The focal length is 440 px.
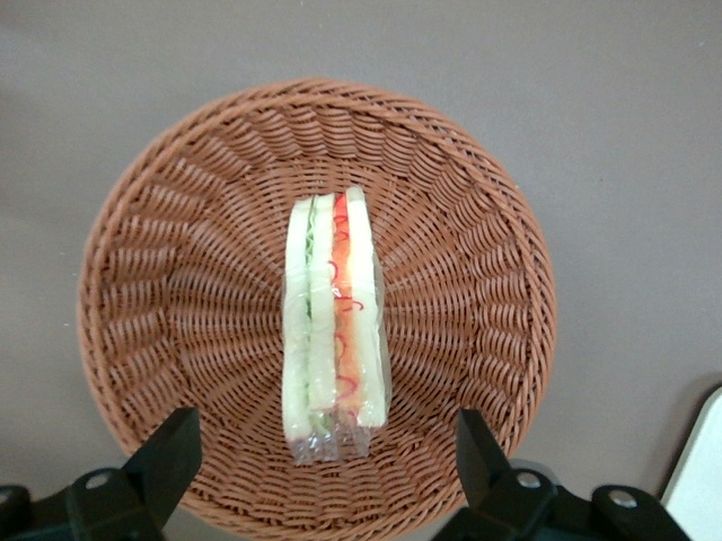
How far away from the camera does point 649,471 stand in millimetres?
337

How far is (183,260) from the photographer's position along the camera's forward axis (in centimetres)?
30.4

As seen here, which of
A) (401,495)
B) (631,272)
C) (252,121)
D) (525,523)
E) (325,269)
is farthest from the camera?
(631,272)

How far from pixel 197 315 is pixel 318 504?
0.15 metres

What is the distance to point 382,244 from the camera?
11.67 inches

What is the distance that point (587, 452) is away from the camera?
1.100 feet

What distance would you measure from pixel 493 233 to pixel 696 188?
168mm

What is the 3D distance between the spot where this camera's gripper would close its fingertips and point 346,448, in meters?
0.06

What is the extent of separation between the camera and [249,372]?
311mm

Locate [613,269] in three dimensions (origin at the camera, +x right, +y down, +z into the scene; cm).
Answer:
(18.3, -0.5, 32.0)

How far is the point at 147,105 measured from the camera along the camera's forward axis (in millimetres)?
306

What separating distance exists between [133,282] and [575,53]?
0.34 meters

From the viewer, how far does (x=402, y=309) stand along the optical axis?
30.5cm

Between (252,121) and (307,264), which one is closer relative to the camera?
(307,264)

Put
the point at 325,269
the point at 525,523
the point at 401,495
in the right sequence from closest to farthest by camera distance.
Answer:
the point at 525,523
the point at 325,269
the point at 401,495

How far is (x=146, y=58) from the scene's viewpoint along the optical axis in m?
0.30

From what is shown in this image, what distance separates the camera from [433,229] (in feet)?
0.99

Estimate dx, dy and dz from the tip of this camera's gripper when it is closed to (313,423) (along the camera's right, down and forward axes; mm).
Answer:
(-11, 13, 31)

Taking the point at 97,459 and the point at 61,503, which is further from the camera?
the point at 97,459

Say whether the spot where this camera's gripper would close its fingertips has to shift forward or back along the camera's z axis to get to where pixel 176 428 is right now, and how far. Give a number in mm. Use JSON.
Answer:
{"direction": "back", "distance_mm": 33}

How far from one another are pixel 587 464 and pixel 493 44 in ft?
1.05

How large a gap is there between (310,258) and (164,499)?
0.14m

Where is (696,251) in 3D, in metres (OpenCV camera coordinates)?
(0.244, -0.018, 0.319)

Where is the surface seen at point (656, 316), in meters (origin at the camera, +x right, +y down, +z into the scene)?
(0.218, 0.030, 0.324)

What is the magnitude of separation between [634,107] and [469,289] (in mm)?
174

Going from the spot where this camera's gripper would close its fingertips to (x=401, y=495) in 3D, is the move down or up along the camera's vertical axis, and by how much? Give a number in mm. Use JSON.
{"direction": "down", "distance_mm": 95}

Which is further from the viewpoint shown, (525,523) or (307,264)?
(307,264)
